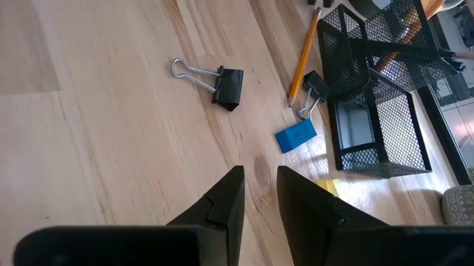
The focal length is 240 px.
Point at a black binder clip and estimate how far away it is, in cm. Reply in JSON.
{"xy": [226, 91], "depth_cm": 18.8}
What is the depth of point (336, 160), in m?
0.259
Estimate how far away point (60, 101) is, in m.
0.129
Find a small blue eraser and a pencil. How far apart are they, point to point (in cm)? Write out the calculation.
Small blue eraser: pixel (300, 132), depth ≈ 22.8 cm
Pencil: pixel (304, 58), depth ≈ 27.3 cm
Difference in the image plane ≈ 8.6 cm
Depth difference = 27.3 − 22.8 = 4.5 cm
Total distance = √(difference in the image plane² + depth difference²) = √(8.6² + 4.5²) = 9.7 cm
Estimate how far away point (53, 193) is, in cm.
11.7
